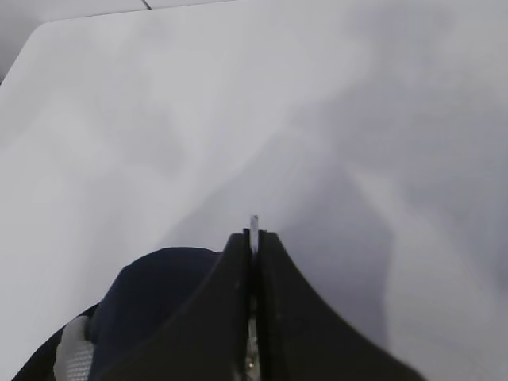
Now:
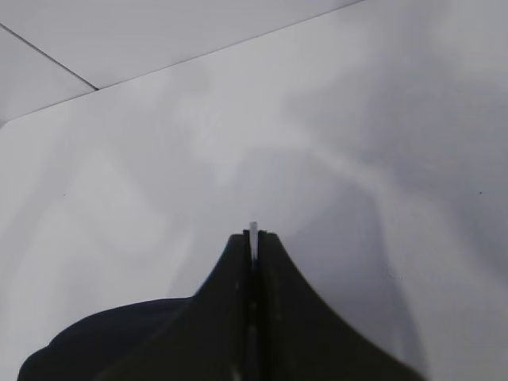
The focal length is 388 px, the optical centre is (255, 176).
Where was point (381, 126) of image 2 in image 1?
[456, 98]
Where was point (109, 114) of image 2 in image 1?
[165, 35]
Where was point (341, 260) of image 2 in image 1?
[391, 214]
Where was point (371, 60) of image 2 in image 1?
[457, 34]
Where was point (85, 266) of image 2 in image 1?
[120, 175]
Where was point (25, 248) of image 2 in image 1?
[56, 148]
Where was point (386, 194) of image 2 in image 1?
[448, 162]
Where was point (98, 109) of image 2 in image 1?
[154, 28]
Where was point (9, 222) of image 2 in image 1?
[40, 120]
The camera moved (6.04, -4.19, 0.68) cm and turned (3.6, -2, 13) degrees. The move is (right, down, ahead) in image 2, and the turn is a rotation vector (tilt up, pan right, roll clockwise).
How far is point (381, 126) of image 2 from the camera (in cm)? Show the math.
In image 1: (456, 98)
Lens distortion: small
Corrected for the turn = (456, 98) rotated by (-3.6, 2, -13) degrees = (450, 77)
Parallax in x = 450 - 381 = 69 px
Pixels from centre = 450 - 255 = 195 px
Depth = (focal length * move right - pixels from centre * move ahead) / parallax = (388 * 6.04 - 195 * 0.68) / 69 = (2343.52 - 132.6) / 69 = 2210.92 / 69 = 32.0 cm
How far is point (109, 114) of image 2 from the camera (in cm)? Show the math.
In image 1: (165, 35)
Lens distortion: small
Corrected for the turn = (165, 35) rotated by (-3.6, 2, -13) degrees = (155, 84)
Parallax in x = 155 - 109 = 46 px
Pixels from centre = 155 - 255 = -100 px
Depth = (focal length * move right - pixels from centre * move ahead) / parallax = (388 * 6.04 - (-100) * 0.68) / 46 = (2343.52 - (-68)) / 46 = 2411.52 / 46 = 52.4 cm
